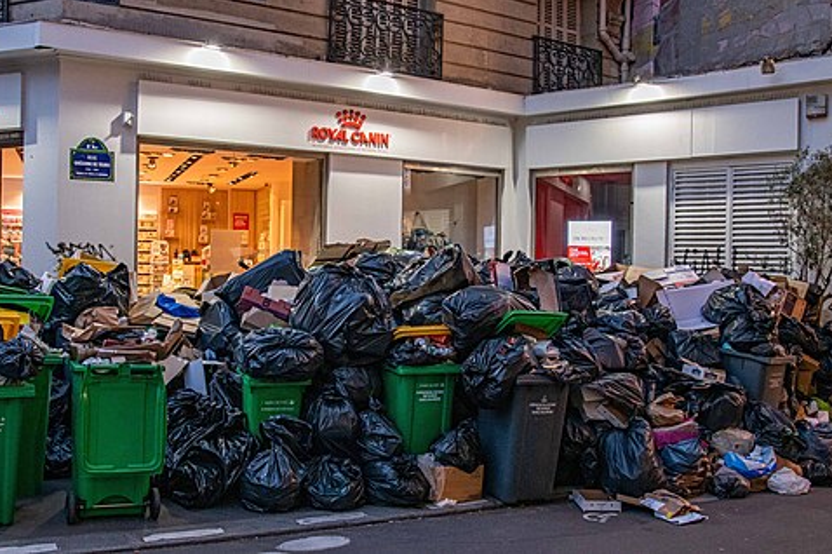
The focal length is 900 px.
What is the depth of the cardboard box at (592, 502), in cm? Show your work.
Edges: (571, 501), (621, 501)
Real size ≈ 32.5 cm
Size in pixels = 621 - 571 = 50 px
Distance = focal length * real size / size in pixels = 900 * 32.5 / 50 = 585.0 cm
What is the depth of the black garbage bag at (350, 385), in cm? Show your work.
Edges: (326, 383), (381, 383)
Real size ≈ 36.9 cm
Size in pixels = 381 - 326 = 55 px
Distance = focal length * real size / size in pixels = 900 * 36.9 / 55 = 603.8 cm
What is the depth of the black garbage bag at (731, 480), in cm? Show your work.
Edges: (710, 482), (750, 482)
Real size ≈ 28.4 cm
Size in pixels = 750 - 710 = 40 px
Distance = focal length * real size / size in pixels = 900 * 28.4 / 40 = 639.0 cm
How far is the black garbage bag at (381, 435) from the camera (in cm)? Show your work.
Edges: (372, 409), (372, 461)
Real size ≈ 33.6 cm
Size in pixels = 461 - 409 = 52 px
Distance = focal length * real size / size in pixels = 900 * 33.6 / 52 = 581.5 cm
